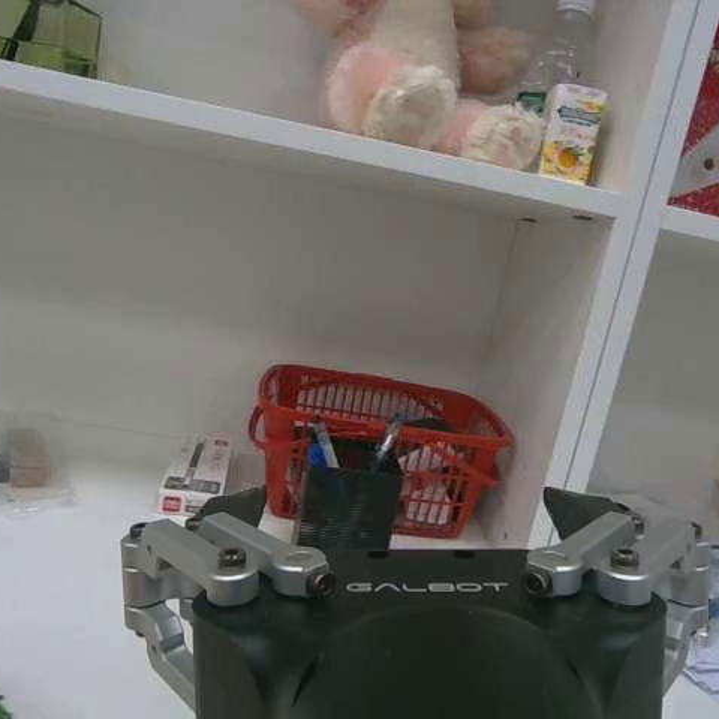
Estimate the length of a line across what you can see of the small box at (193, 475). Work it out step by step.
Actual span ~ 5.4 cm
Edges: (165, 475), (226, 475)
Span in the image = 226 - 165 = 61 px
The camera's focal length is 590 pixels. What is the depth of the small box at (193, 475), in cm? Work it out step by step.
Depth = focal length * actual span / span in the image = 590 * 5.4 / 61 = 52.2 cm
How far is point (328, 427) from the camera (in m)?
0.49
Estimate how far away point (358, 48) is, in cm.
42.6
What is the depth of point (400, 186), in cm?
50.6
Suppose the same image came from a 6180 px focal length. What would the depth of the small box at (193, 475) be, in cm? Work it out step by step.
Depth = focal length * actual span / span in the image = 6180 * 5.4 / 61 = 547.1 cm
